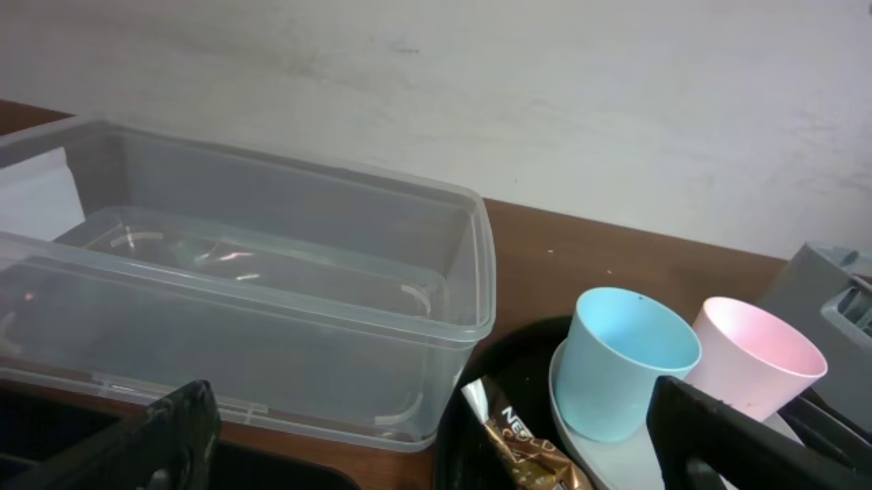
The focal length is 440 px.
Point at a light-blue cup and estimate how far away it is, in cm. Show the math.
Position in the image: (631, 342)
Opposite edges: (562, 415), (660, 305)
Apparent size = √((660 - 562)² + (415 - 305)²) = 147 px
Actual size ≈ 10.1 cm
Depth = focal length × actual size / apparent size = 440 × 10.1 / 147 = 30.2 cm
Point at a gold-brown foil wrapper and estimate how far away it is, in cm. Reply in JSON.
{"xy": [540, 468], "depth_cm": 25.1}
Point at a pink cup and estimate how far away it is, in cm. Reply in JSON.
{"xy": [760, 365], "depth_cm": 27.3}
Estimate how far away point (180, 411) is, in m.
0.082
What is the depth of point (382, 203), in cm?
38.0
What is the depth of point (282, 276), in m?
0.381
